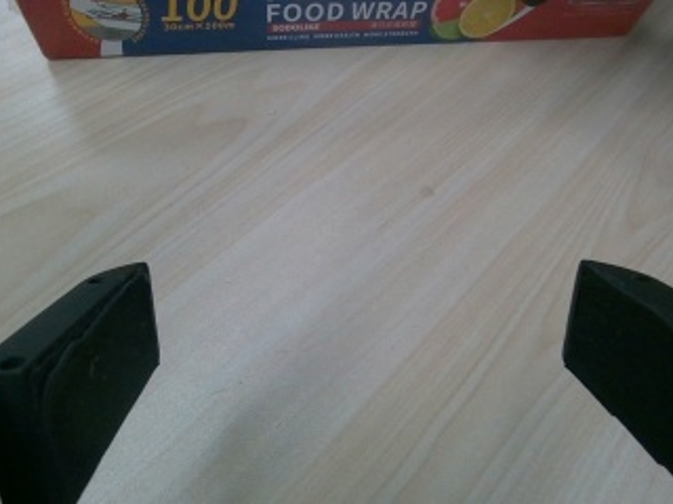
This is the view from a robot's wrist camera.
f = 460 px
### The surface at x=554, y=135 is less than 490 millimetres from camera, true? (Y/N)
Y.

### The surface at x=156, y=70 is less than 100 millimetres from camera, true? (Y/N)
N.

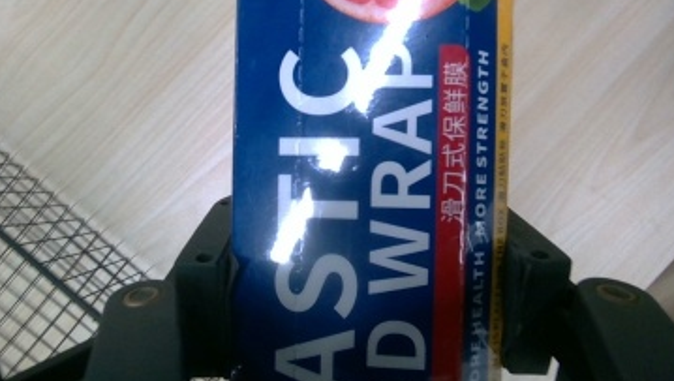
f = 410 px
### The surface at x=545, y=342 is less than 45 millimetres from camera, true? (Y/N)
N.

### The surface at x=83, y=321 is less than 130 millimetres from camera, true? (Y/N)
N.

